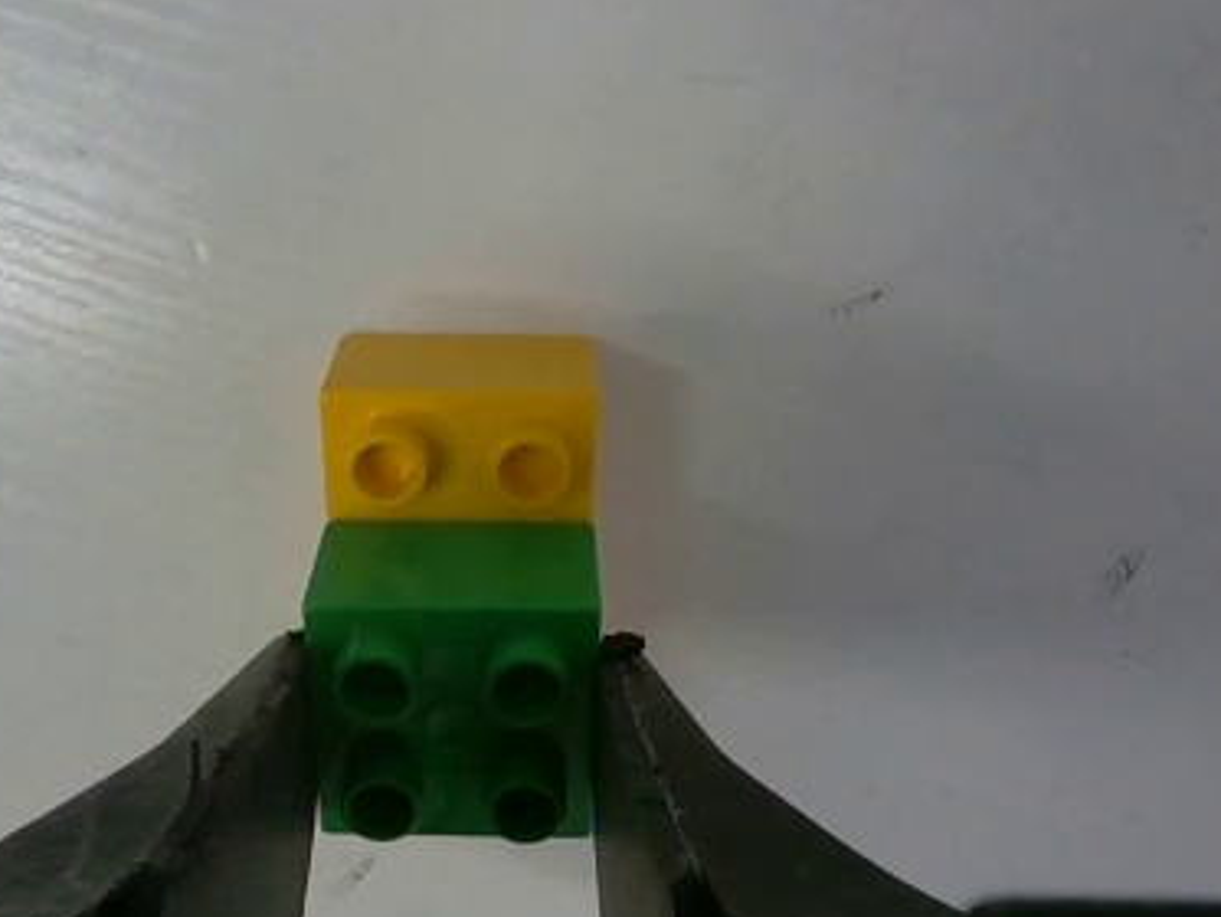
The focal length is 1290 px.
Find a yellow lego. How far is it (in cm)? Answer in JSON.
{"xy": [443, 427], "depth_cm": 14.4}
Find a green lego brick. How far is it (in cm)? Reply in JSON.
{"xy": [450, 630], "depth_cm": 13.5}
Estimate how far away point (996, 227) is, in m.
0.150
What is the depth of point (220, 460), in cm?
16.9
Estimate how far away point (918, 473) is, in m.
0.166
